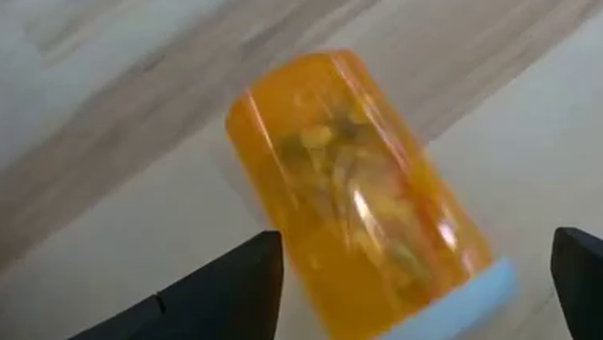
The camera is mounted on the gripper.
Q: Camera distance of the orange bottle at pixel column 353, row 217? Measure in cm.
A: It's roughly 10.7 cm from the lens.
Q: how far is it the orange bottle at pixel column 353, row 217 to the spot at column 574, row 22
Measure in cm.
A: roughly 9.7 cm
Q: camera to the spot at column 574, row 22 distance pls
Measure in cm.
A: The camera is 14.3 cm from the spot at column 574, row 22.
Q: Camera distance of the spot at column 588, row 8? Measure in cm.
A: Looks like 14.3 cm.
